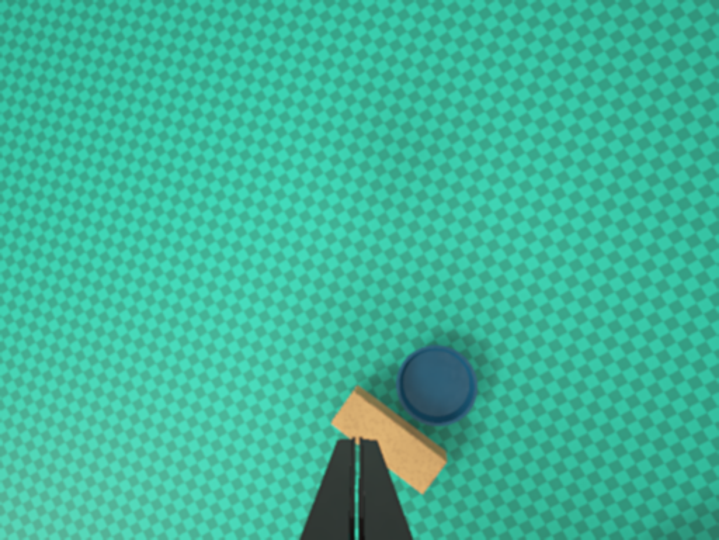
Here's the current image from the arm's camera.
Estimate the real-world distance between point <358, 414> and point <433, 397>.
2.1 inches
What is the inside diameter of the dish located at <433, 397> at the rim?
2.0 inches
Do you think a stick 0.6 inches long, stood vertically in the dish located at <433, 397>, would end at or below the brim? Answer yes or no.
no
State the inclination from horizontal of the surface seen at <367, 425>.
0 deg
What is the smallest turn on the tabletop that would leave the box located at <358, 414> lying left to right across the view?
36 deg
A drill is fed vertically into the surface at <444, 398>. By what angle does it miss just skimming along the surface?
90 deg
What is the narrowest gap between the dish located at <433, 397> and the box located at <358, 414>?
0.3 inches
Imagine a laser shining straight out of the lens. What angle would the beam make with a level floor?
83 deg
